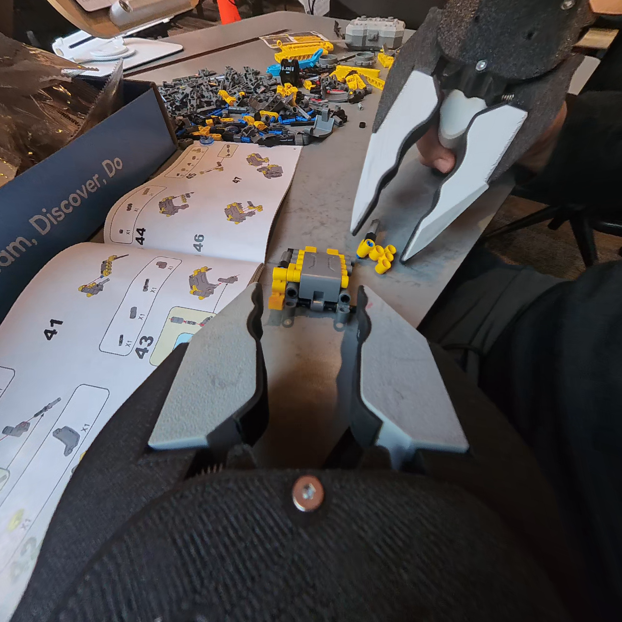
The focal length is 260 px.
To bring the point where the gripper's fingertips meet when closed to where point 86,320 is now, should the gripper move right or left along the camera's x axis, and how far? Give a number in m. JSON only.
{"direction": "left", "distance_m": 0.127}

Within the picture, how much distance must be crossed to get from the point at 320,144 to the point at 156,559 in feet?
1.111

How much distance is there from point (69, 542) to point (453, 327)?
31.3cm

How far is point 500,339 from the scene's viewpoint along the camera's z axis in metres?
0.251

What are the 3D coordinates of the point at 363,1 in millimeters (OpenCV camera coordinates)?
(127, -744, 627)

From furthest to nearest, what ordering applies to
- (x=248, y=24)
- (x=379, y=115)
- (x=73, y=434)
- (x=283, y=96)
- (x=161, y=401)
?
(x=248, y=24) > (x=283, y=96) > (x=379, y=115) > (x=73, y=434) > (x=161, y=401)

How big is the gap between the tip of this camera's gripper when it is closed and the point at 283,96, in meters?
0.355

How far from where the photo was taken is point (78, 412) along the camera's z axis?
0.128 metres

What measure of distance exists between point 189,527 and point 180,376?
4.2 cm

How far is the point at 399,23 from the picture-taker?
464 mm

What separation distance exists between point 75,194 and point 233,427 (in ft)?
0.735

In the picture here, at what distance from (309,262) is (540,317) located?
19.8 centimetres

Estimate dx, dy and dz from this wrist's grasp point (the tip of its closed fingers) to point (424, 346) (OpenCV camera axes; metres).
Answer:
(0.040, 0.027, -0.061)

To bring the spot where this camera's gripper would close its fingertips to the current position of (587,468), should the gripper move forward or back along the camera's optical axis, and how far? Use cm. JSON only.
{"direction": "back", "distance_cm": 2.0}

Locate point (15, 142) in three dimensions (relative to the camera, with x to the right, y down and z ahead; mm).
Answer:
(-205, -117, 181)

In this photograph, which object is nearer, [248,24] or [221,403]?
[221,403]

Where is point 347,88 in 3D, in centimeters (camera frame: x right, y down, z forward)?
(5.3, -31.9, 37.5)

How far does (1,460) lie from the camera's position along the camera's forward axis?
0.387 feet

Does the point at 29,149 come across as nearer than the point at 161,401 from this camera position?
No

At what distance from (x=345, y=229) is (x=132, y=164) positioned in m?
0.198

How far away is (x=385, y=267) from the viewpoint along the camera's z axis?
177mm

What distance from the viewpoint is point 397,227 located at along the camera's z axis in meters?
0.214

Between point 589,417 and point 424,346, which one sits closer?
point 424,346

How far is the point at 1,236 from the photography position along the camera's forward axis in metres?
0.151

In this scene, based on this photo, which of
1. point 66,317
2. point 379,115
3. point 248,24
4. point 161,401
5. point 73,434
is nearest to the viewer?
point 161,401

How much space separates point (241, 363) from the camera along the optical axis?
0.274 feet

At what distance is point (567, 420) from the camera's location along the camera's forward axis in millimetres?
148
